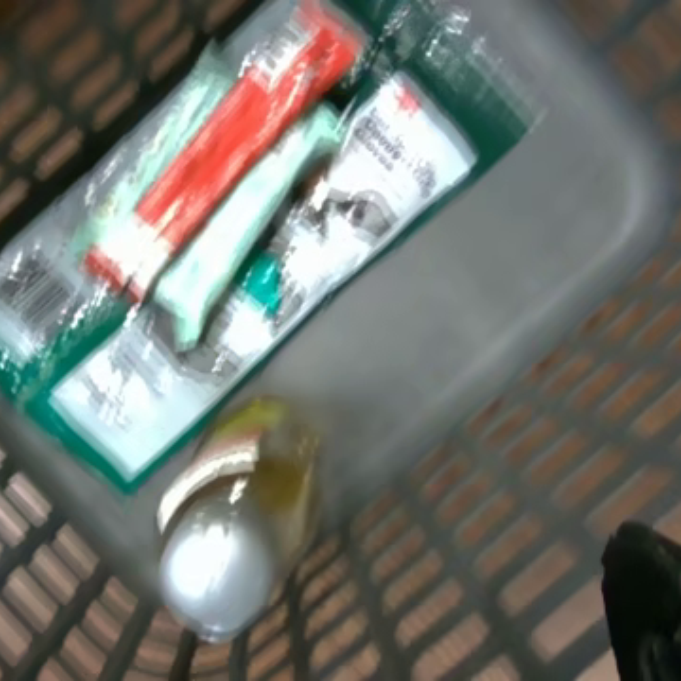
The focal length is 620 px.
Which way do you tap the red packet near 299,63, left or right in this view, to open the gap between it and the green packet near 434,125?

left

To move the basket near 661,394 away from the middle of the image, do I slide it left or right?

right

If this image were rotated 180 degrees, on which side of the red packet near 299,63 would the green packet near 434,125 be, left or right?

left

